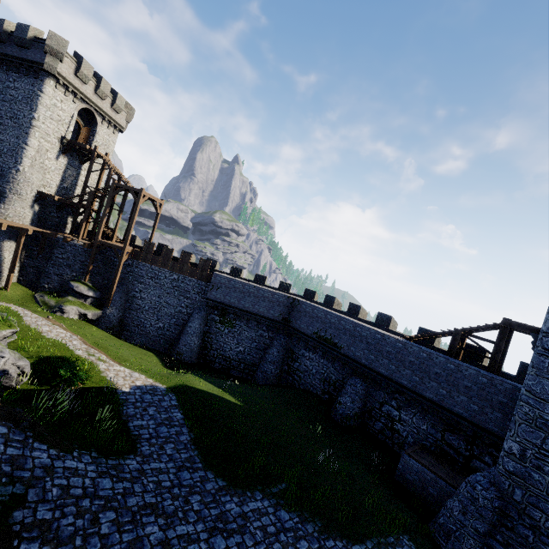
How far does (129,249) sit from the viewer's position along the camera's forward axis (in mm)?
27078

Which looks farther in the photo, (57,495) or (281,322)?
(281,322)

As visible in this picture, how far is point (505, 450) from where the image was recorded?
1091 centimetres

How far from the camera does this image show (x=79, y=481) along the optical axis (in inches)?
322

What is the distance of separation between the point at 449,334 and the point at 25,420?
2153 cm

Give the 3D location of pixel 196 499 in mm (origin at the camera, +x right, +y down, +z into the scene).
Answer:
(-2680, 7774, 9477)

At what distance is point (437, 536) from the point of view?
1120 cm

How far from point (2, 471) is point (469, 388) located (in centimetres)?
1903

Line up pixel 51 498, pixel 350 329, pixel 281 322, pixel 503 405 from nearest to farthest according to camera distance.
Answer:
1. pixel 51 498
2. pixel 503 405
3. pixel 350 329
4. pixel 281 322

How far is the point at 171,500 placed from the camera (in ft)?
29.8

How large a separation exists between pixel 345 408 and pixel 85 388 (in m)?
15.5

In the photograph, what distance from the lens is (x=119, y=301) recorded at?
27.0 metres

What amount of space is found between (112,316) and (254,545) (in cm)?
2383

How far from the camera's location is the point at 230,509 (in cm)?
955

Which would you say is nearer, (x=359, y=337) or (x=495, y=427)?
(x=495, y=427)

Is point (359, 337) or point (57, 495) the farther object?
point (359, 337)

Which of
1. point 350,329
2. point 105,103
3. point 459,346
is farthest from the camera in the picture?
point 105,103

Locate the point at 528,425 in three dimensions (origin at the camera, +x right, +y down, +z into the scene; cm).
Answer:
(974, 577, 1052)

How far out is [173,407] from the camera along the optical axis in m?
14.4

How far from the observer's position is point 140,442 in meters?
11.3

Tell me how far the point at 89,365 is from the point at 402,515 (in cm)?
1753

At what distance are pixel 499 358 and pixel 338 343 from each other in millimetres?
9590

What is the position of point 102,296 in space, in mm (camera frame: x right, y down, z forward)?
(-17201, 2188, 27453)
